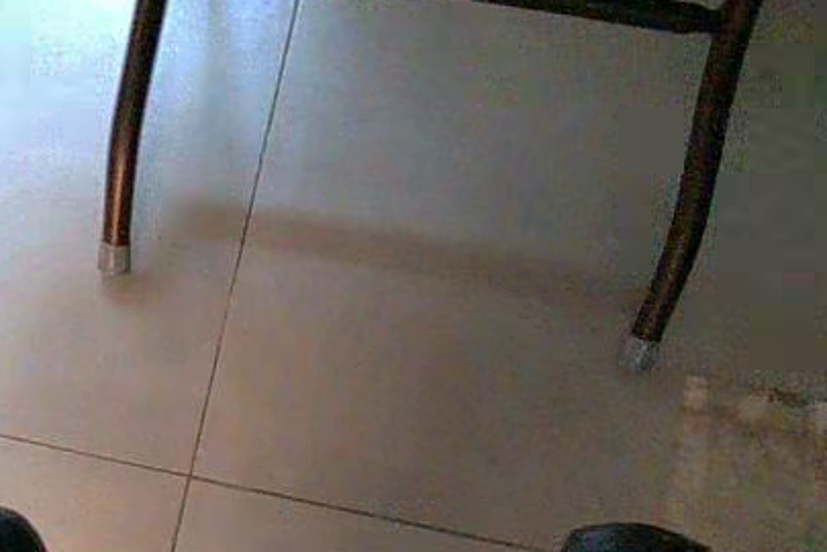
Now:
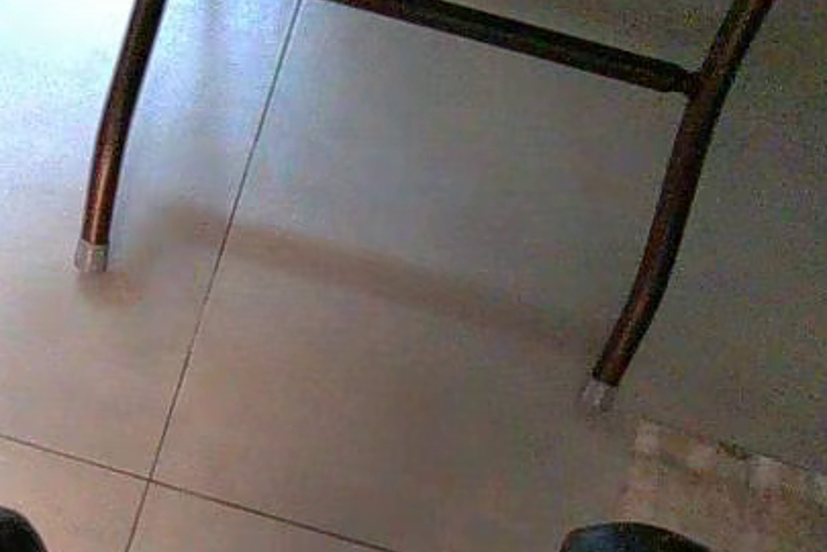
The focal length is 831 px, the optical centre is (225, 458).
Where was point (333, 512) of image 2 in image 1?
[378, 494]
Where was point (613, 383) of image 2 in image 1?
[655, 339]
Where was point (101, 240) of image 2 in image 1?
[122, 241]
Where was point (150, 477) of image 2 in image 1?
[190, 473]
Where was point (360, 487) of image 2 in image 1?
[403, 467]
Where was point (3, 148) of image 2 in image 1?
[17, 158]
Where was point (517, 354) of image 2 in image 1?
[553, 318]
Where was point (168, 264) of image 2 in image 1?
[190, 259]
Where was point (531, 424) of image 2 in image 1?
[574, 388]
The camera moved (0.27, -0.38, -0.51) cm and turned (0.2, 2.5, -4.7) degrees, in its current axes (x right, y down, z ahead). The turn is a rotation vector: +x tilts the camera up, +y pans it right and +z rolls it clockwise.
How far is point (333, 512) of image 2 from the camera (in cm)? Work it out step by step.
In image 1: (378, 494)
Lens distortion: small
Corrected for the turn = (378, 494) rotated by (-0.2, -2.5, 4.7) degrees = (337, 507)
Shift in y = 507 − 512 = -5 px, too small to triangulate
Depth ≈ 63.2 cm
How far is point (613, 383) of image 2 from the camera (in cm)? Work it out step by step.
In image 1: (655, 339)
Lens distortion: small
Corrected for the turn = (655, 339) rotated by (-0.2, -2.5, 4.7) degrees = (618, 378)
Shift in x = 618 − 613 = 5 px, too small to triangulate
Depth ≈ 61.9 cm
